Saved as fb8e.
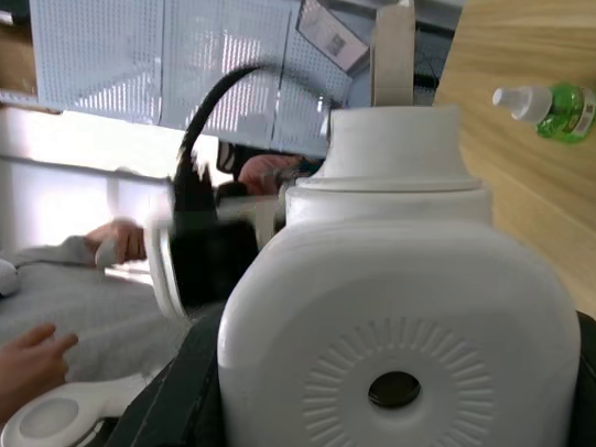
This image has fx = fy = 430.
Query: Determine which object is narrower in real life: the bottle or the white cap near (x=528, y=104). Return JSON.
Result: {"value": "white cap"}
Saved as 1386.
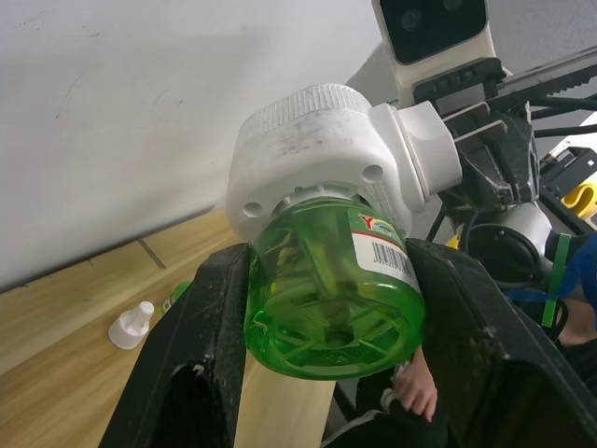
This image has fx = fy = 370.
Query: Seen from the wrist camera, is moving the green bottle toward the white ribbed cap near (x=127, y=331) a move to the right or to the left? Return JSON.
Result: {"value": "left"}
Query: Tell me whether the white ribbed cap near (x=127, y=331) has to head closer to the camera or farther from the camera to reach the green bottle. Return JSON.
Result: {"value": "closer"}
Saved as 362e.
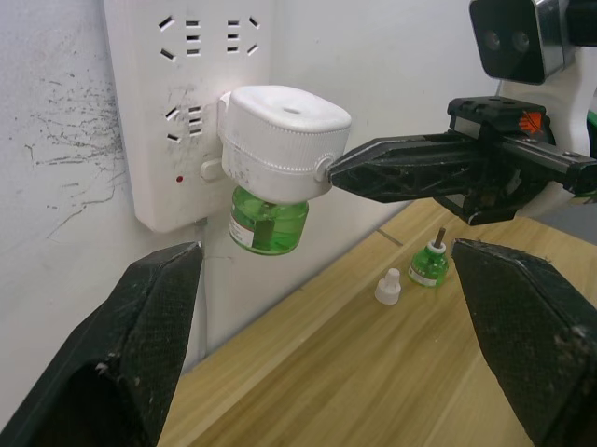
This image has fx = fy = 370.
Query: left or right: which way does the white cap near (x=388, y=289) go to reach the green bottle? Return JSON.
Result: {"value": "left"}
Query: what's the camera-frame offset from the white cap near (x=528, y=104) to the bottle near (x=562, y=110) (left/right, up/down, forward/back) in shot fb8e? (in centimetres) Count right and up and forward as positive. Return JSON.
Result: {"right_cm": 2.8, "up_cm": -0.4, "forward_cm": 0.1}
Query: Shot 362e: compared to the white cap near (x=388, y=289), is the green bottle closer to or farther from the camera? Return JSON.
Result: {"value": "closer"}
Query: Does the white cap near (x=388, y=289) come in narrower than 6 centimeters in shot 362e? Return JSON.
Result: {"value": true}
